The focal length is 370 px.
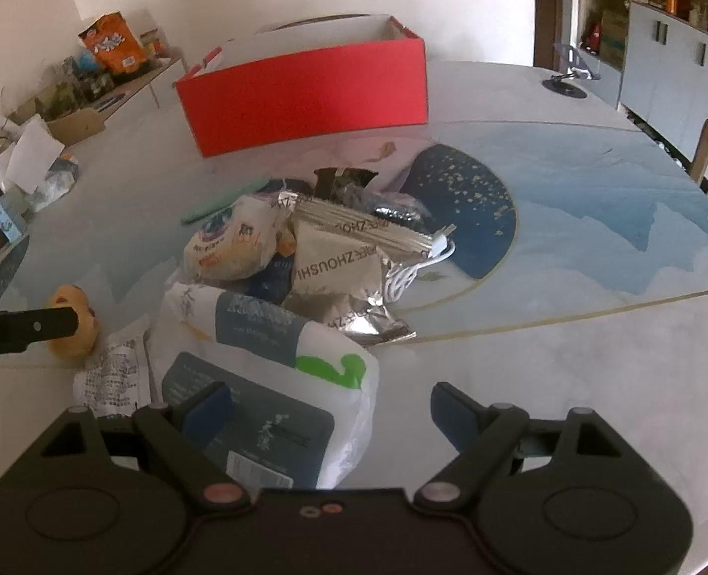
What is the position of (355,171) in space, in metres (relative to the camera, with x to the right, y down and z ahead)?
(0.002, -0.097, 0.298)

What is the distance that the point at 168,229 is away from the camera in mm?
325

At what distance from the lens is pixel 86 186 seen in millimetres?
444

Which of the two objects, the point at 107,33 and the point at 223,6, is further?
the point at 223,6

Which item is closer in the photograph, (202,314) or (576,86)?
(202,314)

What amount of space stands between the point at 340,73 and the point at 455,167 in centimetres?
15.8

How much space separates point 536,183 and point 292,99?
0.269m

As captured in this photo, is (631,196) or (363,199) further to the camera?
(631,196)

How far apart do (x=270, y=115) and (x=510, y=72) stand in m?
0.453

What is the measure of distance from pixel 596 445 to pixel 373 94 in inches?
15.38

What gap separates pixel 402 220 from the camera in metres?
0.229

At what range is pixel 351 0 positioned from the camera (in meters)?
0.955

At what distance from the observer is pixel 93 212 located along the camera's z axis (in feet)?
1.254

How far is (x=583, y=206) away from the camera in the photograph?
0.932 feet

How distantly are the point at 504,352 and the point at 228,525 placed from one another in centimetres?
19.2

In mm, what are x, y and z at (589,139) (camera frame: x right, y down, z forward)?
(299, -188, 368)

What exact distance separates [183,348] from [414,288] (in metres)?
0.149

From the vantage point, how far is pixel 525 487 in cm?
5.3

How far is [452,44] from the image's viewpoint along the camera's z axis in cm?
108.2

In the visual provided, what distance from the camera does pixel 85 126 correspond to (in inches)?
24.38

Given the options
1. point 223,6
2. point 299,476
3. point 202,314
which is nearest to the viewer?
point 299,476

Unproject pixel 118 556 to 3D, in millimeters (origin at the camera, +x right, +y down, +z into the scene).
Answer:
(-32, 37, 33)

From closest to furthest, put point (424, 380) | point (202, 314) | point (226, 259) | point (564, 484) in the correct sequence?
point (564, 484) → point (202, 314) → point (424, 380) → point (226, 259)
